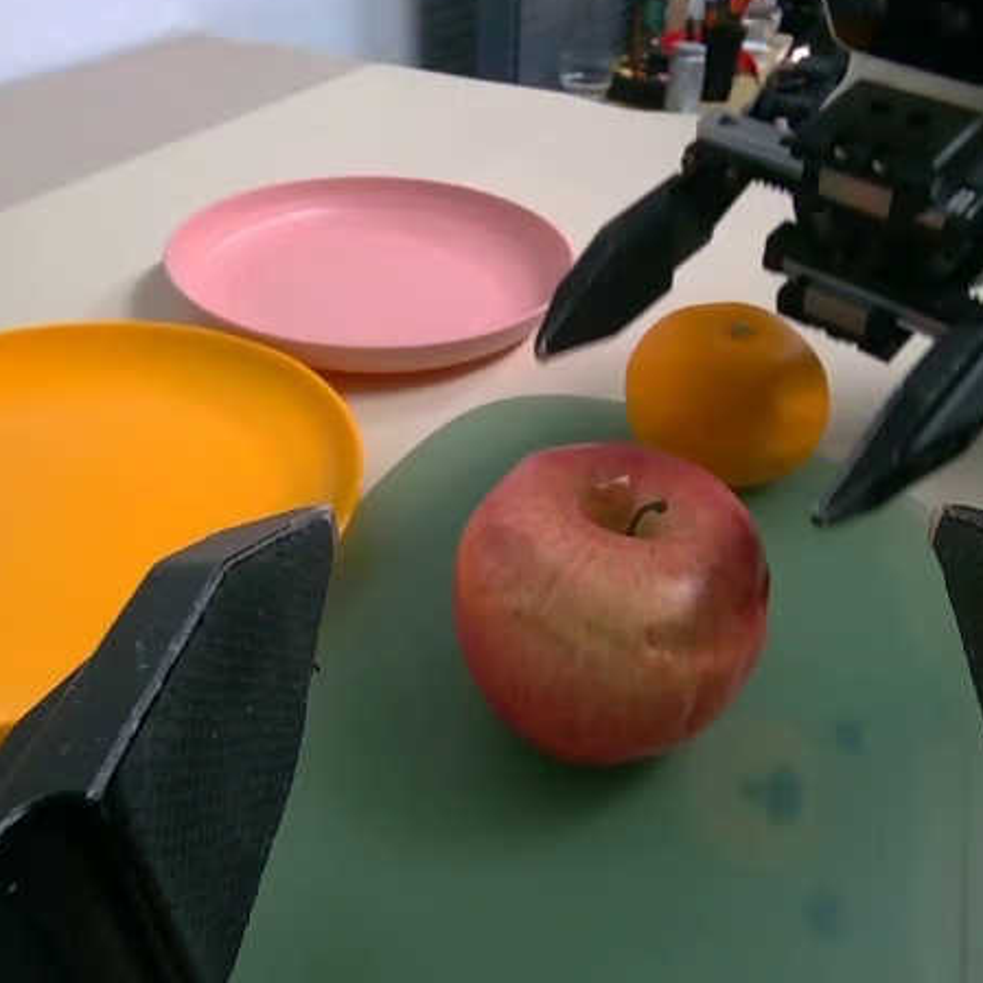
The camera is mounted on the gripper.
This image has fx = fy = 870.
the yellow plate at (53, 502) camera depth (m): 0.282
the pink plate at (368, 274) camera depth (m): 0.434
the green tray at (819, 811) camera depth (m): 0.214
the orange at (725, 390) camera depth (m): 0.287
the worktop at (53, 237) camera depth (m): 0.446
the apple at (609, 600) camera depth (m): 0.179
